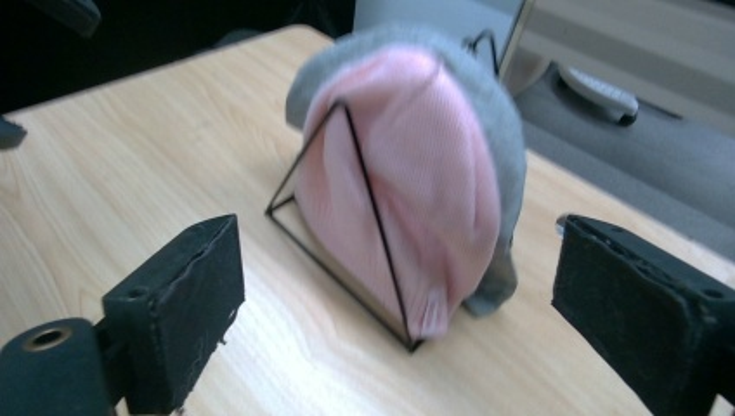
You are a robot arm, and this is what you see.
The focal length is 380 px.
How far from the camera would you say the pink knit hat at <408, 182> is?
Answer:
The depth is 227 millimetres.
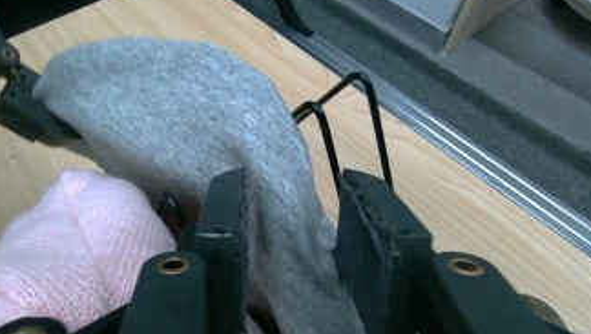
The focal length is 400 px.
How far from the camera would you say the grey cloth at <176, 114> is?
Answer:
The depth is 138 millimetres.
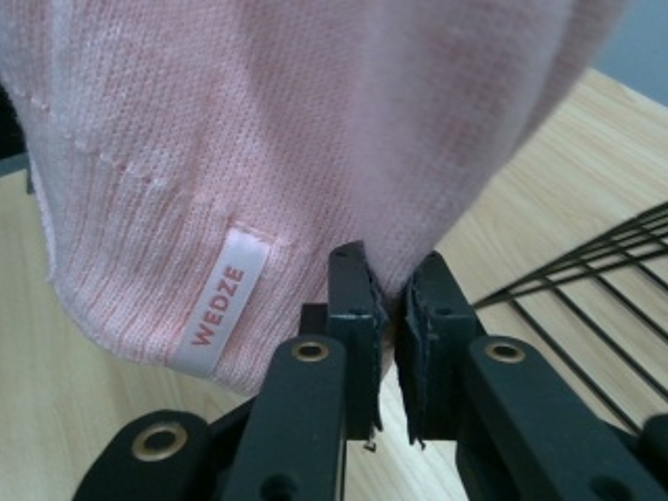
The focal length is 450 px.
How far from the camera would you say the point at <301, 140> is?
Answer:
The depth is 101 millimetres.
